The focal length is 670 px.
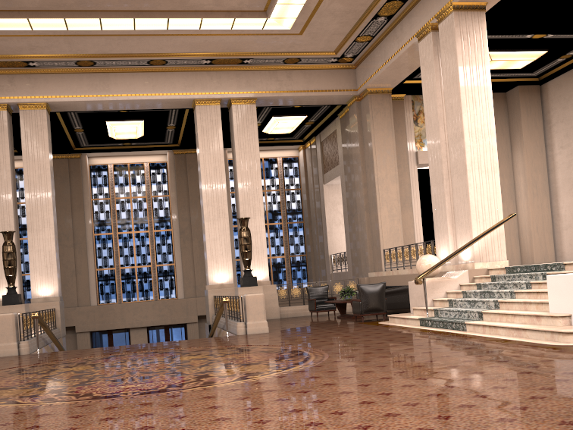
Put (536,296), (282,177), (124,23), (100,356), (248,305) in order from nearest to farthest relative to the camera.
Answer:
(536,296), (100,356), (248,305), (124,23), (282,177)

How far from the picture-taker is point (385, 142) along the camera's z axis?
19.5 meters

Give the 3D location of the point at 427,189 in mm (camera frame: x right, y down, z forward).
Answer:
(5893, -1061, 28343)

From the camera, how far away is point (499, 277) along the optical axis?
1236 centimetres

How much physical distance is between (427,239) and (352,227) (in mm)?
7592

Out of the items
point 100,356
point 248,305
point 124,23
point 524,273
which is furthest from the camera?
point 124,23

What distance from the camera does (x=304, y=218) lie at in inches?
1062

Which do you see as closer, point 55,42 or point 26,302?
point 55,42

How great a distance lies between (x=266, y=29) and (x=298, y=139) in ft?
30.9

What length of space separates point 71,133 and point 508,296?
1619 cm

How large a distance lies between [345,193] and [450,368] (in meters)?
15.5

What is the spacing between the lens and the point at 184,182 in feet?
83.9

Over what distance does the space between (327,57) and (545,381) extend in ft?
48.8

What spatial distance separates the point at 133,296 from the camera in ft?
82.8

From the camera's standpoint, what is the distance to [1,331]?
1242 centimetres

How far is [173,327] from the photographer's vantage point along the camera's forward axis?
2497 centimetres

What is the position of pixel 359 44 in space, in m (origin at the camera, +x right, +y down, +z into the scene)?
(1.96, -4.57, 18.40)

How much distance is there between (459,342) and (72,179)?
1900 centimetres

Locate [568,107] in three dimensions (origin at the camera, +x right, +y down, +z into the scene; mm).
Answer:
(8031, -3049, 19556)

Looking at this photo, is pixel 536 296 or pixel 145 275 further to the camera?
pixel 145 275

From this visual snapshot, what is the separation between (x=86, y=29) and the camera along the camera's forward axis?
16001mm

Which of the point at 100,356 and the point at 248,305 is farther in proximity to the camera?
the point at 248,305

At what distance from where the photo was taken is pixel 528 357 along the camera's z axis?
704 cm
